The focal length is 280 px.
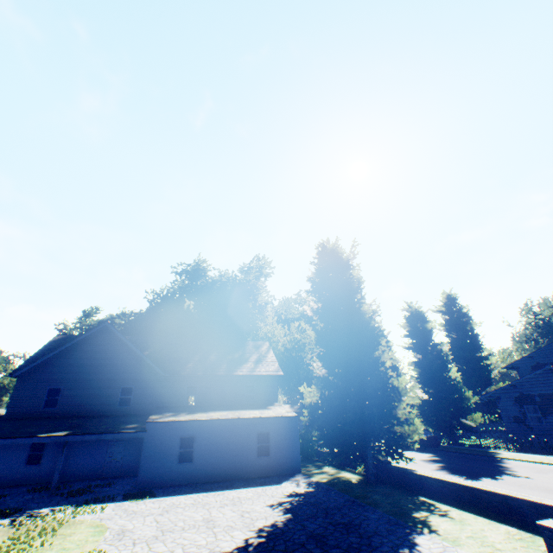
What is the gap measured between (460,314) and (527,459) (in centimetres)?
4163

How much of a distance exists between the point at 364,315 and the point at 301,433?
14.3m

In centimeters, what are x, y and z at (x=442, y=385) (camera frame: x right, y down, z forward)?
(1829, 1202, 3041)

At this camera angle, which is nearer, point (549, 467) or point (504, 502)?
point (504, 502)

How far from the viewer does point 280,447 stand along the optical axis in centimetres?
1903

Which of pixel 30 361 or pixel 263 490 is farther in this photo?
pixel 30 361

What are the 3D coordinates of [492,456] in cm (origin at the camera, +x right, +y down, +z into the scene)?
(1676, 1401, 2150)

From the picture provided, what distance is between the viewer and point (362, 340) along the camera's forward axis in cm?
1748

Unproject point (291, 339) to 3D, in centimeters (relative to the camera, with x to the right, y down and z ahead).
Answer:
(185, 768, 3391)

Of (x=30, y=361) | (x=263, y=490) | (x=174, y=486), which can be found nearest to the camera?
(x=263, y=490)

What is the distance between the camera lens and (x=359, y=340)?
17.5m

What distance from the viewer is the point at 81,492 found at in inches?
606

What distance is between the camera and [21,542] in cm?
921

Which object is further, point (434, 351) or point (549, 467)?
point (434, 351)

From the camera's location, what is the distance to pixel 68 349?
22406 millimetres

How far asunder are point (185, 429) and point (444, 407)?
26.6 m

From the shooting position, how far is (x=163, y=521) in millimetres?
10703

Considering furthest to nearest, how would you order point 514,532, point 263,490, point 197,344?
point 197,344 → point 263,490 → point 514,532

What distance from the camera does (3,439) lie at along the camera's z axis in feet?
50.5

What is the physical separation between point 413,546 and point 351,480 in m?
8.83

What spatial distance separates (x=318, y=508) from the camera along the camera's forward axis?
11.5m

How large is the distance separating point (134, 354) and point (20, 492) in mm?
9928

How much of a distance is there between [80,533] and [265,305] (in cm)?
3073
